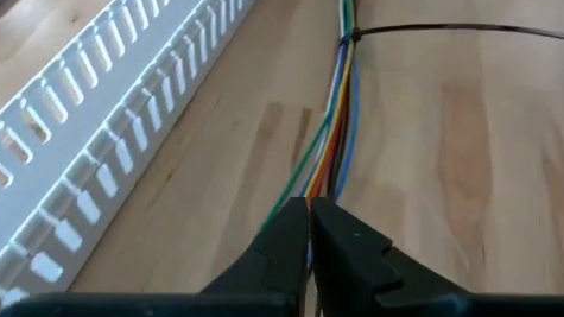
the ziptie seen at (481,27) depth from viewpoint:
29 cm
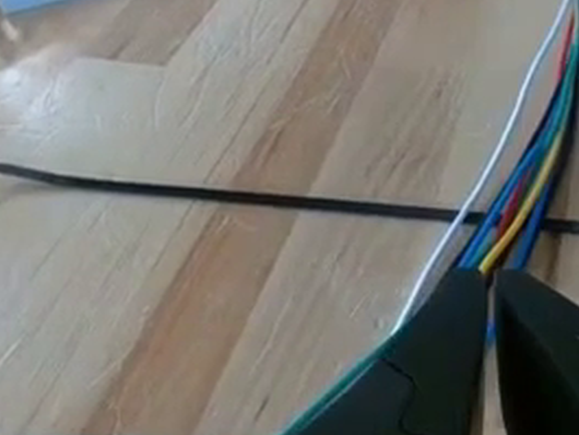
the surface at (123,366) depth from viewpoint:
22 cm
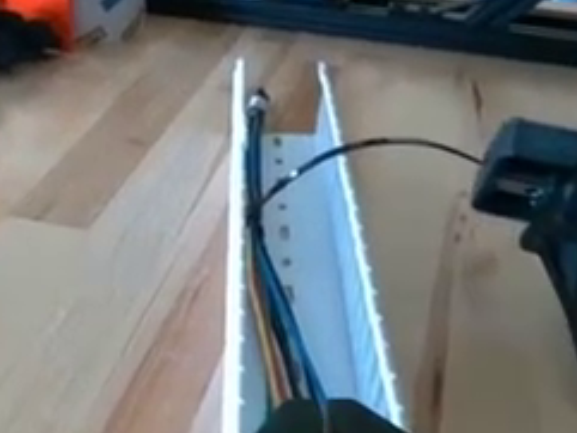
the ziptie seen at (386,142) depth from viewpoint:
48 cm
